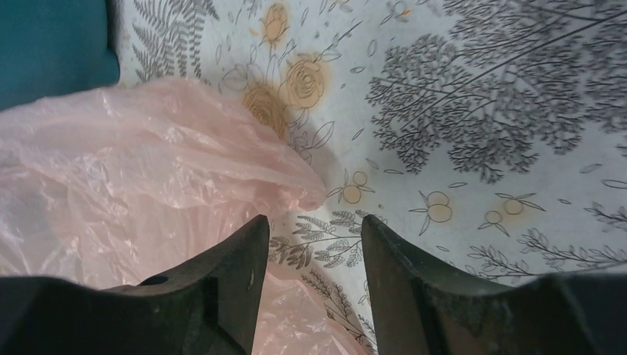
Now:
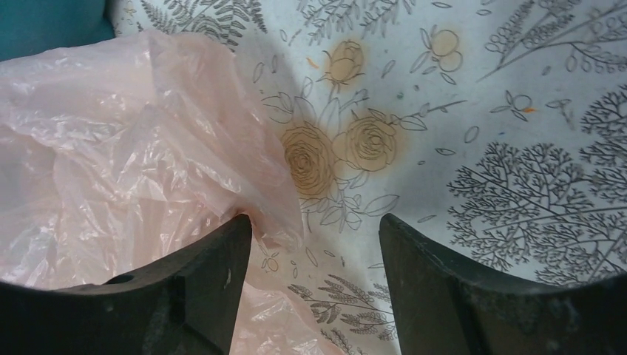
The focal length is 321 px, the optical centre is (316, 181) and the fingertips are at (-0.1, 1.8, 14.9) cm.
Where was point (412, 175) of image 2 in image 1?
[339, 99]
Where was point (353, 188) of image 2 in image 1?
[300, 127]
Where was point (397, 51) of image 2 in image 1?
[307, 0]
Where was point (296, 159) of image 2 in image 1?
[256, 117]
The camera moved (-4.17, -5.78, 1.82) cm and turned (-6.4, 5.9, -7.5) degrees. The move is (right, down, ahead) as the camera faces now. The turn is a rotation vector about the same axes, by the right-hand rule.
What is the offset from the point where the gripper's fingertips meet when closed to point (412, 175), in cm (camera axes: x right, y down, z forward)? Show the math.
Same point in image 1: (339, 99)
Lens distortion: small
Without the rotation = (339, 99) rotated by (6.4, -5.9, 7.5) degrees = (319, 62)
Parallax in y = 62 - 175 = -113 px
Pixels from centre = 62 - 181 = -119 px
Depth = (focal length * move down - pixels from centre * move ahead) / parallax = (321 * (-5.78) - (-119) * 1.82) / (-113) = (-1855.38 - (-216.58)) / (-113) = -1638.8 / (-113) = 14.5 cm
Right of the camera = (x - centre x) * depth / focal length = (412 - 316) * 14.5 / 321 = 4.3 cm
Down from the camera = (y - centre y) * depth / focal length = (175 - 181) * 14.5 / 321 = -0.3 cm
From the fingertips = (right, down, depth) - fingertips = (4.3, -0.3, 14.5) - (-0.1, 1.8, 14.9) = (4.4, -2.1, -0.4) cm
If I closed now, would that point be between the fingertips? maybe
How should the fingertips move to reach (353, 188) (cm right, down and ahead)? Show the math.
Same point in image 1: (300, 127)
Lens distortion: small
Without the rotation = (300, 127) rotated by (6.4, -5.9, 7.5) degrees = (276, 85)
Parallax in y = 85 - 188 = -103 px
Pixels from centre = 85 - 181 = -96 px
Depth = (focal length * move down - pixels from centre * move ahead) / parallax = (321 * (-5.78) - (-96) * 1.82) / (-103) = (-1855.38 - (-174.72)) / (-103) = -1680.66 / (-103) = 16.3 cm
Right of the camera = (x - centre x) * depth / focal length = (353 - 316) * 16.3 / 321 = 1.9 cm
Down from the camera = (y - centre y) * depth / focal length = (188 - 181) * 16.3 / 321 = 0.4 cm
From the fingertips = (right, down, depth) - fingertips = (1.9, 0.4, 16.3) - (-0.1, 1.8, 14.9) = (2.0, -1.4, 1.4) cm
If I closed now, would that point be between the fingertips? no
